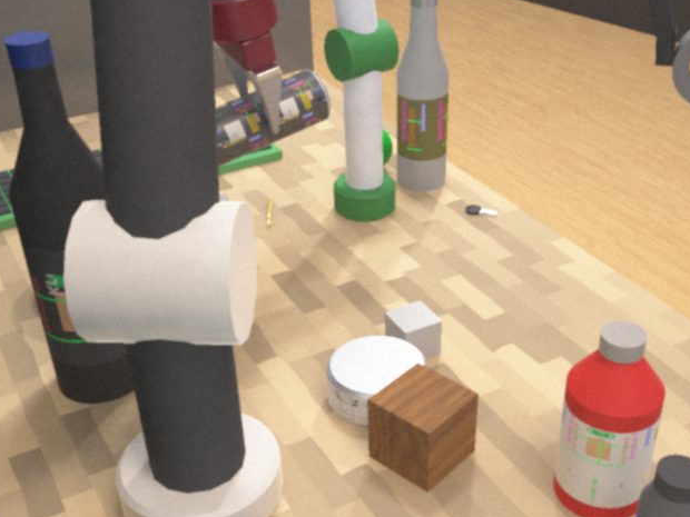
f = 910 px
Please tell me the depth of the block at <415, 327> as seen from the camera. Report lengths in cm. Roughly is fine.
79 centimetres
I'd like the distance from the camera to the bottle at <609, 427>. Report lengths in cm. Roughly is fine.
60 centimetres
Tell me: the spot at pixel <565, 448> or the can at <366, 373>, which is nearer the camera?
the spot at pixel <565, 448>
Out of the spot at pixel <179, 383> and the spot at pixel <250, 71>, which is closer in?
the spot at pixel <179, 383>
